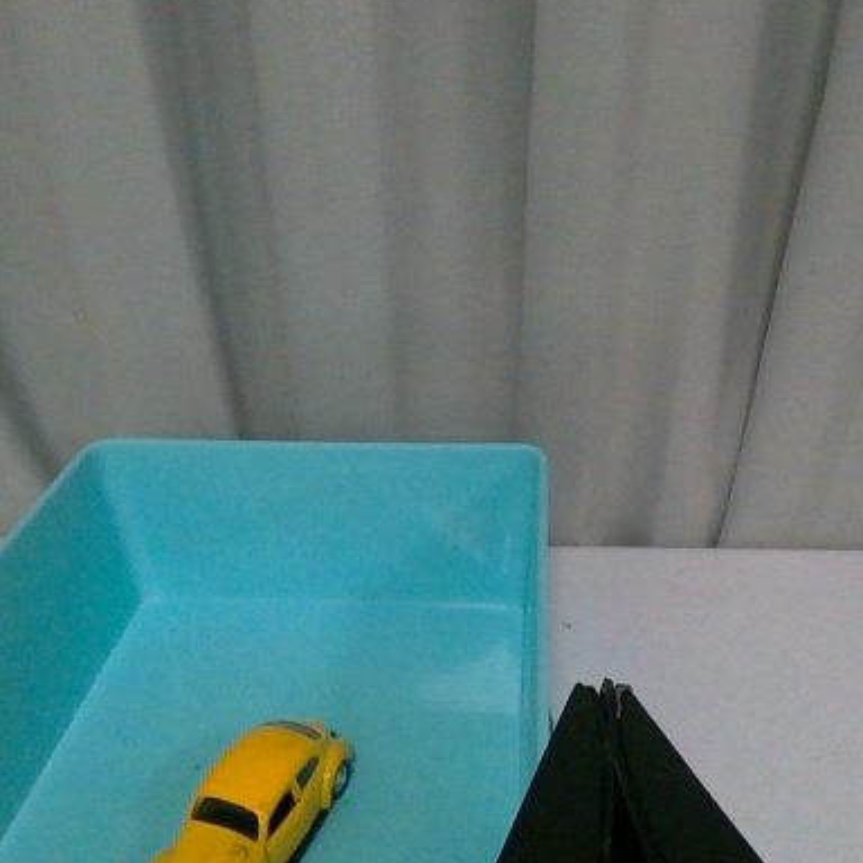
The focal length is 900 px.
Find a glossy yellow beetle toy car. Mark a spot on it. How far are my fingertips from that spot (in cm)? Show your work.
Where the fingertips would meet: pixel (581, 689), depth ≈ 10.2 cm
Glossy yellow beetle toy car: pixel (275, 780), depth ≈ 35.7 cm
Forward = object depth − fingertip depth = 35.7 − 10.2 = 25.5 cm
Right of the fingertips ≈ -10.0 cm
Down from the fingertips ≈ 9.0 cm
Distance = √(forward² + right² + down²) = √(25.5² + (-10.0)² + 9.0²) = 28.8 cm
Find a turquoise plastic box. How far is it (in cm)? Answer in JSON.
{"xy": [192, 594], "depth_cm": 52.0}
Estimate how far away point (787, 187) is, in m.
0.442
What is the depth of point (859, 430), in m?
0.506
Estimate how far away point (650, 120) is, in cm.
41.4
